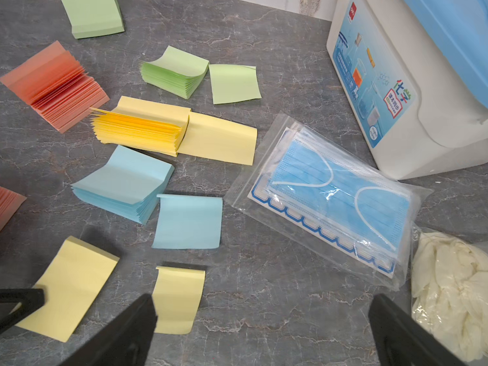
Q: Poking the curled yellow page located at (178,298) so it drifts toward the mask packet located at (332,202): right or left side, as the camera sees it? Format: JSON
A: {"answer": "left"}
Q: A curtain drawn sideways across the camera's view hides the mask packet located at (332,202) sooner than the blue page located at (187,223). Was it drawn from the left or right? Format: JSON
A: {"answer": "right"}
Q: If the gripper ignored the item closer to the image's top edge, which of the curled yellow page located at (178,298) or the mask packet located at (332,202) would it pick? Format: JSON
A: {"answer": "the curled yellow page"}
